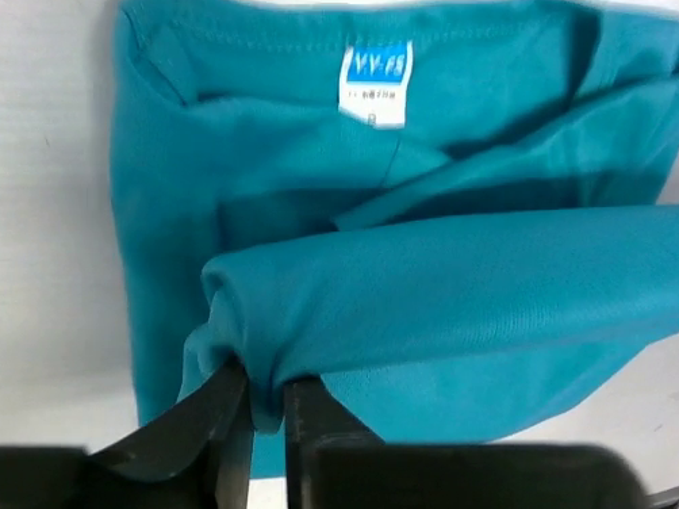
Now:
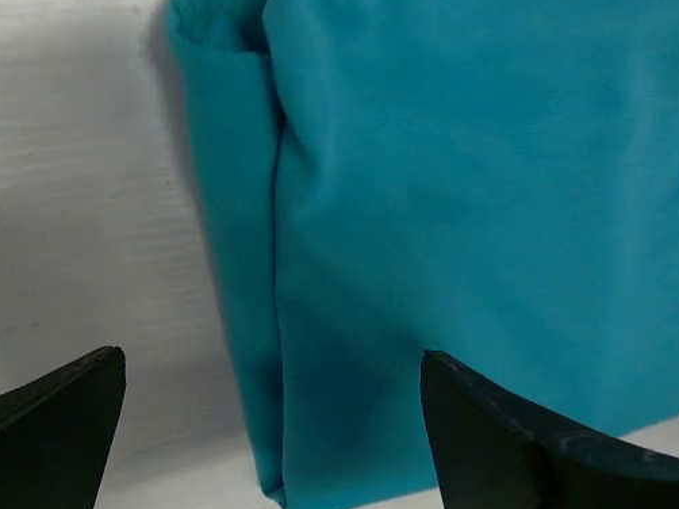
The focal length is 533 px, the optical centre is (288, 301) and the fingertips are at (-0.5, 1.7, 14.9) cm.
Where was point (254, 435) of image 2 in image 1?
[134, 368]
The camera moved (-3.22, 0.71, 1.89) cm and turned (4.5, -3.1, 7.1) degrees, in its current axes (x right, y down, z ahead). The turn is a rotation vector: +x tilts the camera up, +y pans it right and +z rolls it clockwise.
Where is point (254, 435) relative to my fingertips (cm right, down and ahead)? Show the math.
Match in image 1: (134, 368)
Lens distortion: small
Without the rotation = (134, 368) rotated by (-4.5, 3.1, -7.1) degrees = (175, 427)
Parallax in x = 175 − 254 = -79 px
Pixels from centre = 175 − 288 = -113 px
Depth = (focal length × move right − pixels from centre × move ahead) ÷ parallax = (533 × (-3.22) − (-113) × 1.89) ÷ (-79) = (-1716.26 − (-213.57)) ÷ (-79) = -1502.69 ÷ (-79) = 19.0 cm
Right of the camera = (x − centre x) × depth ÷ focal length = (254 − 288) × 19.0 ÷ 533 = -1.2 cm
Down from the camera = (y − centre y) × depth ÷ focal length = (435 − 301) × 19.0 ÷ 533 = 4.8 cm
From the fingertips = (right, down, depth) − fingertips = (-1.2, 4.8, 19.0) − (-0.5, 1.7, 14.9) = (-0.7, 3.1, 4.1) cm
Between the fingers? no
